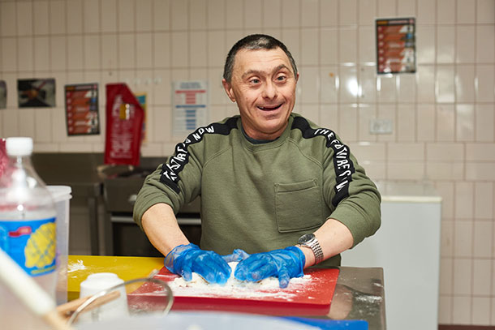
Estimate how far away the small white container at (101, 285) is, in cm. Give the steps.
Opposite edges: (102, 272), (102, 319)
Actual span ~ 7.5 cm
Apparent span = 319 - 272 = 47 px
Focal length ~ 520 px
Distance from the camera = focal length * actual span / apparent span = 520 * 7.5 / 47 = 83.0 cm
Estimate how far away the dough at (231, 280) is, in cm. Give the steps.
Opposite edges: (172, 281), (278, 281)
Actual span ~ 23.1 cm
Apparent span = 278 - 172 = 106 px
Distance from the camera = focal length * actual span / apparent span = 520 * 23.1 / 106 = 113.3 cm
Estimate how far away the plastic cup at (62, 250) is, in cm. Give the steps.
Opposite edges: (57, 185), (67, 300)
Actual span ~ 20.7 cm
Apparent span = sqrt((67 - 57)**2 + (300 - 185)**2) = 115 px
Distance from the camera = focal length * actual span / apparent span = 520 * 20.7 / 115 = 93.6 cm
